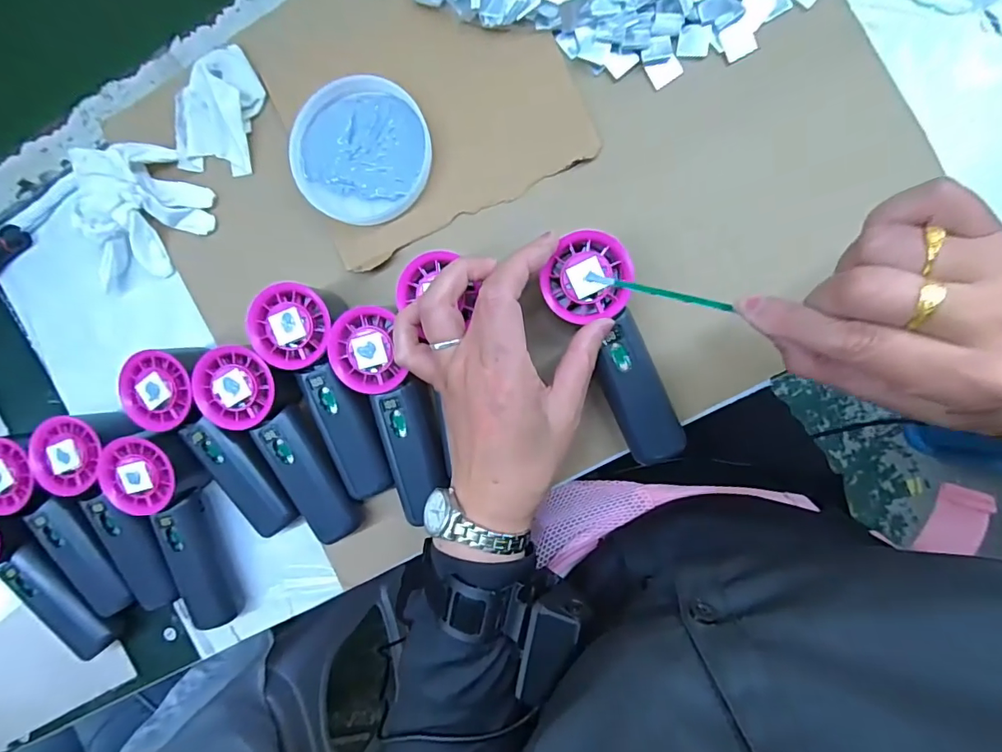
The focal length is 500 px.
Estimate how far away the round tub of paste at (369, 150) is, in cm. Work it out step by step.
Opposite edges: (360, 74), (360, 226)
Actual size ≈ 11.2 cm
Size in the image = 226 - 74 = 152 px
Depth = focal length × actual size / size in the image = 500 × 11.2 / 152 = 36.8 cm
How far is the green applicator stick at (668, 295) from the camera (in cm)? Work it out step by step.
Opposite edges: (586, 276), (734, 310)
Actual size ≈ 8.2 cm
Size in the image = √((734 - 586)² + (310 - 276)²) = 152 px
Depth = focal length × actual size / size in the image = 500 × 8.2 / 152 = 27.0 cm
